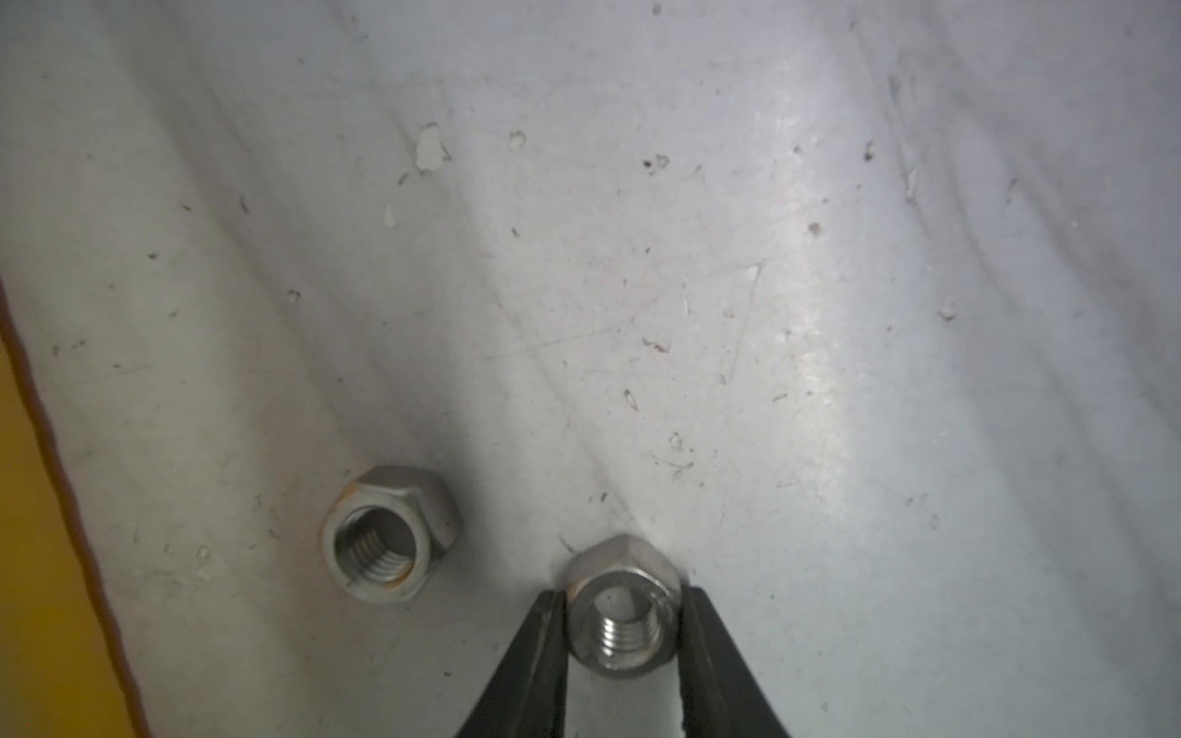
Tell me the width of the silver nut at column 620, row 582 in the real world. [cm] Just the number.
2.3

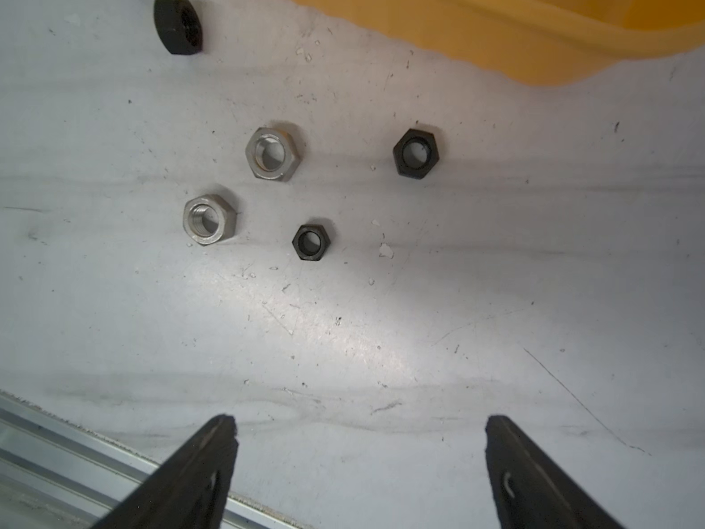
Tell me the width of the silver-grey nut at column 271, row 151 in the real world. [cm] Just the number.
2.8

